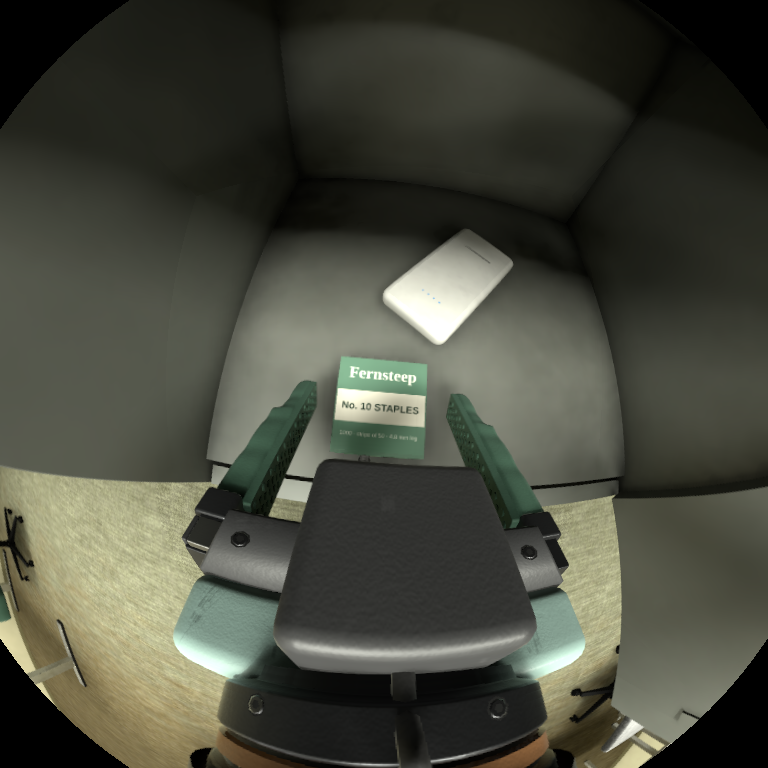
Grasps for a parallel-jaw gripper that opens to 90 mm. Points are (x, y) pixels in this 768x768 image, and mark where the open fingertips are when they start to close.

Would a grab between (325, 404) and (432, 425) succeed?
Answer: Yes

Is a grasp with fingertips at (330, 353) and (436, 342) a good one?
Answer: No

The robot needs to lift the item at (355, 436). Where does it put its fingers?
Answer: [[322, 403], [437, 414]]

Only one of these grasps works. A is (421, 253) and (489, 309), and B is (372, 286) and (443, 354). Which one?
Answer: A

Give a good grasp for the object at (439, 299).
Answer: [[418, 256], [490, 311]]

